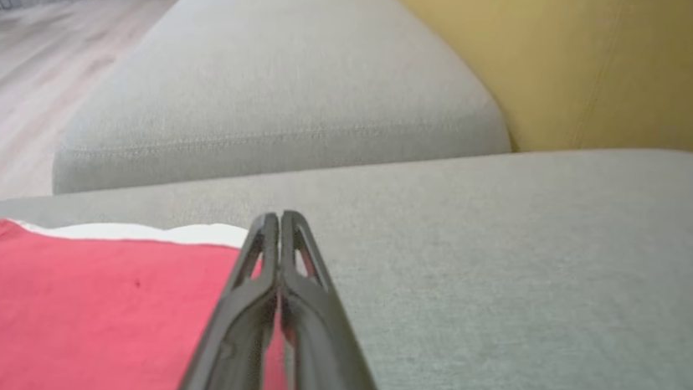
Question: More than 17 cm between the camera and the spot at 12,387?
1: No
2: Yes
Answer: 1

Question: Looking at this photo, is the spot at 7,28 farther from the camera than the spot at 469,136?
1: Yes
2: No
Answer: 1

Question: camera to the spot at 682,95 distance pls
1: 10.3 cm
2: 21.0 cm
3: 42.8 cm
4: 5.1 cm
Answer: 3

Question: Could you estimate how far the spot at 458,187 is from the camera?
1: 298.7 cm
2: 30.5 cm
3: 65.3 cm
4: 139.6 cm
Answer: 2

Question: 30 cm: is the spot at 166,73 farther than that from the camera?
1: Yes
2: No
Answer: 1

